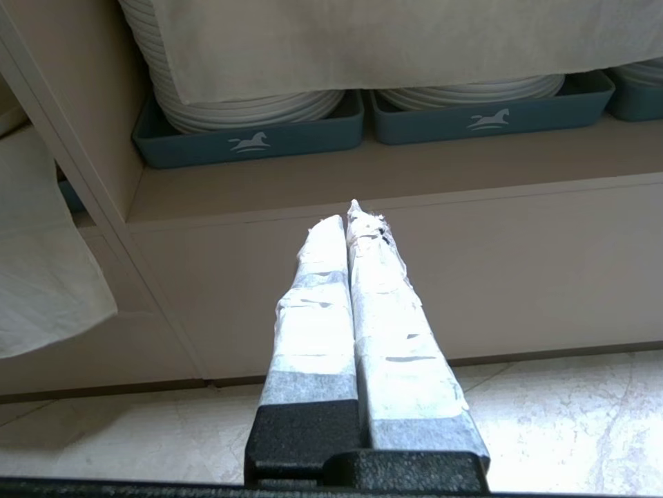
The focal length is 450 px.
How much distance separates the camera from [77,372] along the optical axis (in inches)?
26.63

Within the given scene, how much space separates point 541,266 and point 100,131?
52.6 centimetres

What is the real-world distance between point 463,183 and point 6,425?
822 millimetres

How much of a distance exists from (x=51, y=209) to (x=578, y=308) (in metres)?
0.684

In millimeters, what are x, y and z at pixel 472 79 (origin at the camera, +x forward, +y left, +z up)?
(466, -146, 176)

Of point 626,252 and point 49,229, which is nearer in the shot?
point 49,229

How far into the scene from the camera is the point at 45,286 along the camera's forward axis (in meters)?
0.464

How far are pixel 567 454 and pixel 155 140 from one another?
70.6 cm

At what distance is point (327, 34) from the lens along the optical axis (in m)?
0.422

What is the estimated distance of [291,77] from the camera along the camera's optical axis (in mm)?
454

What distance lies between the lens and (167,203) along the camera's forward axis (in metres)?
0.473

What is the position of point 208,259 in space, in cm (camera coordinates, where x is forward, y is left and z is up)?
(50.1, 14.0, -1.2)

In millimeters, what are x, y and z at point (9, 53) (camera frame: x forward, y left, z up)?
(324, 246, 149)

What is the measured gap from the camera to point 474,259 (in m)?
0.541

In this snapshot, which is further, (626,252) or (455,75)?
(626,252)

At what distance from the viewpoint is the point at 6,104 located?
0.485 meters

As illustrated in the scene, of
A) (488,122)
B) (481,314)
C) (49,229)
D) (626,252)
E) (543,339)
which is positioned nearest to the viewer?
(49,229)

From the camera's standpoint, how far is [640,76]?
49.6cm

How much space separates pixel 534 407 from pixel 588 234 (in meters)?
0.318

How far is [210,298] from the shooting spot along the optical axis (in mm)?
552

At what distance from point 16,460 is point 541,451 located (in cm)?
81.8

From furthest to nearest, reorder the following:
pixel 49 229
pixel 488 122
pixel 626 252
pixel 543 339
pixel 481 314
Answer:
pixel 543 339 > pixel 481 314 > pixel 626 252 > pixel 488 122 > pixel 49 229
